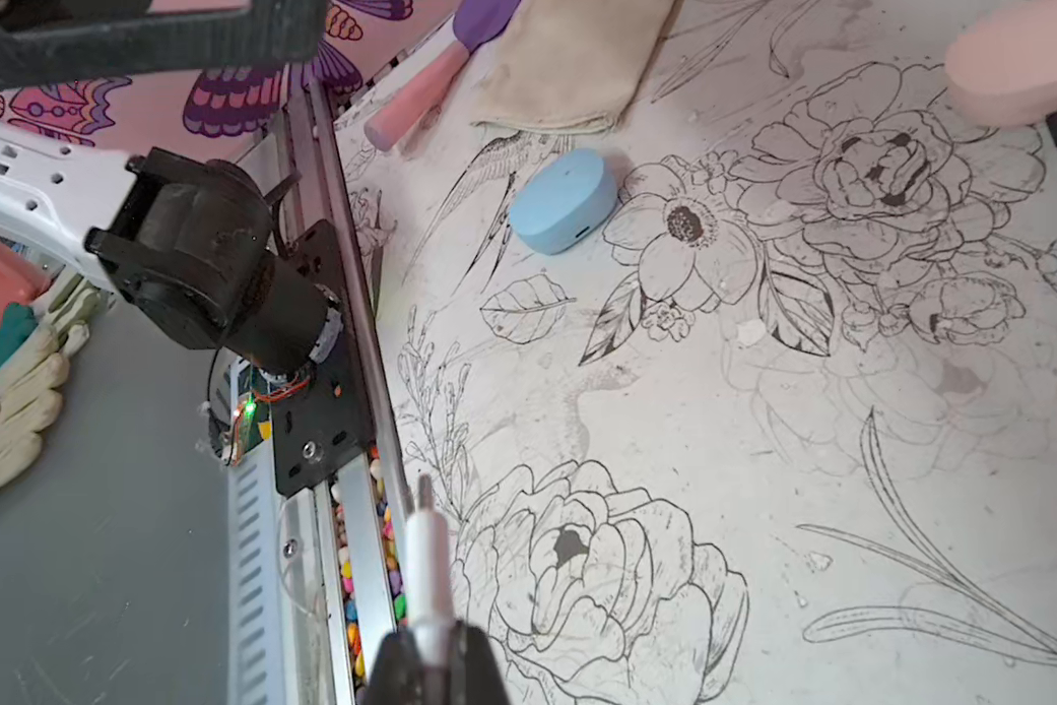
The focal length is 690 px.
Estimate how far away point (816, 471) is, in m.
0.249
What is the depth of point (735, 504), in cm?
26.0
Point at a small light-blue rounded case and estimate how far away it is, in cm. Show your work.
Pixel: (566, 201)
Endpoints: (519, 237), (608, 167)
Span in pixels = √((608 − 519)² + (237 − 167)²) = 113 px
Real span ≈ 5.6 cm
Distance = focal length × real span ÷ span in pixels = 690 × 5.6 ÷ 113 = 34.2 cm
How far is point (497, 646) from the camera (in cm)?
29.0
